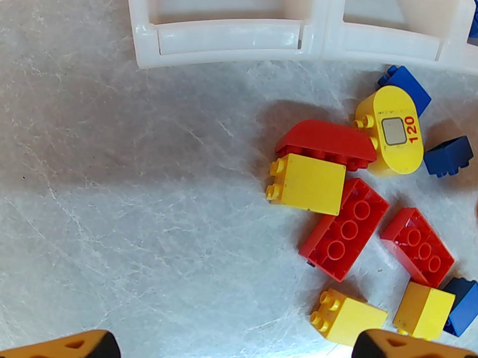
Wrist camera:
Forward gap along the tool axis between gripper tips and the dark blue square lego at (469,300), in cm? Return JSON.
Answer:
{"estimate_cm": 6.5}
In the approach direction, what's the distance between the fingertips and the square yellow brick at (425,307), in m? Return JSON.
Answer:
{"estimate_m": 0.067}
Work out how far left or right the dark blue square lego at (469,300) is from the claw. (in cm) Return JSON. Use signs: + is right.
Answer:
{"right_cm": 20.7}
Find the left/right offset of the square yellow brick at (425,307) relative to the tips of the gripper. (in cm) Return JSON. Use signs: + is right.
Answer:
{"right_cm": 15.4}
